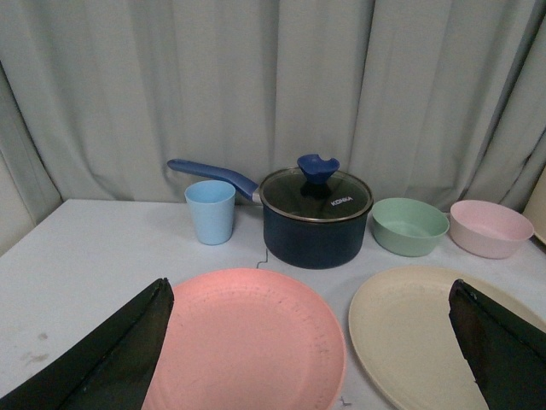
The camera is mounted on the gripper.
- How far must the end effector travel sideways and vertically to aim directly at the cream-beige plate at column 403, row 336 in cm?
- Translate 14.3cm to the right and 25.5cm down.
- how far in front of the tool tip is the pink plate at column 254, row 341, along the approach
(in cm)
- Looks like 18.7cm.
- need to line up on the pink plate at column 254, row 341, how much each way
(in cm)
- 3.0cm to the left and 25.8cm down should do it.
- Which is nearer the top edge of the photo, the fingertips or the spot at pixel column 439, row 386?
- The fingertips are closer to the top edge than the spot at pixel column 439, row 386.
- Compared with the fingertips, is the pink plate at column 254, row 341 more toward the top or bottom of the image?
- The pink plate at column 254, row 341 is closer to the bottom edge than the fingertips.
